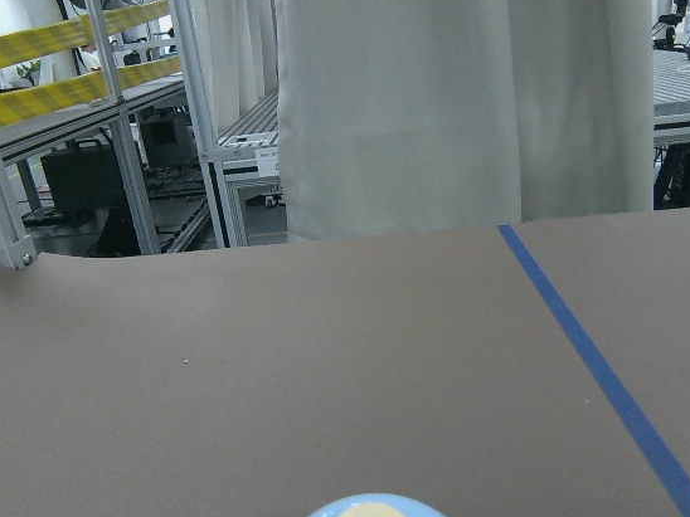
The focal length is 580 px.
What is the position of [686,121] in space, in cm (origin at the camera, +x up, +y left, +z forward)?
(23.3, -58.1, 99.5)

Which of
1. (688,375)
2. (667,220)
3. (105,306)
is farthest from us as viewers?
(667,220)

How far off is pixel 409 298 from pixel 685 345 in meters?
0.149

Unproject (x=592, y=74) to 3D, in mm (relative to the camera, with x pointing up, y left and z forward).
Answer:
(296, -399, 944)

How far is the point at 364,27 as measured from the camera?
3.119 ft

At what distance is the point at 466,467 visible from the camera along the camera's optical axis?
8.91 inches

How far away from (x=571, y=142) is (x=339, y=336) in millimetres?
816

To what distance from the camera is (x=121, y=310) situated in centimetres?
39.2

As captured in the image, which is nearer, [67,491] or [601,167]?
[67,491]

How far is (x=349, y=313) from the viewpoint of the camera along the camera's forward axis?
35.3cm

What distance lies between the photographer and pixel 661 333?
295 millimetres

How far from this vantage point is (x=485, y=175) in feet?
3.204

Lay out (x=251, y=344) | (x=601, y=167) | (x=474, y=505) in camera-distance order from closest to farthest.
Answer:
(x=474, y=505)
(x=251, y=344)
(x=601, y=167)

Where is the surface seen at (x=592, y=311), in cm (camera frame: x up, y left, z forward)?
(-2.9, -13.7, 32.3)

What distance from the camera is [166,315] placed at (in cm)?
37.9

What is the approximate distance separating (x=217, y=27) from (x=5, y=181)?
847mm

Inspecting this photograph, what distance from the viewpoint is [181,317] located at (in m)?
0.373

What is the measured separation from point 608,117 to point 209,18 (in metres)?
0.752

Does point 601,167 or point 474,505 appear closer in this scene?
point 474,505

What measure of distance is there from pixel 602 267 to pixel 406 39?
0.685m

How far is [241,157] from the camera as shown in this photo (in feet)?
3.428

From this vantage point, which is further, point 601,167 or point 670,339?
point 601,167

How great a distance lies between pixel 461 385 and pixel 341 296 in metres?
0.122
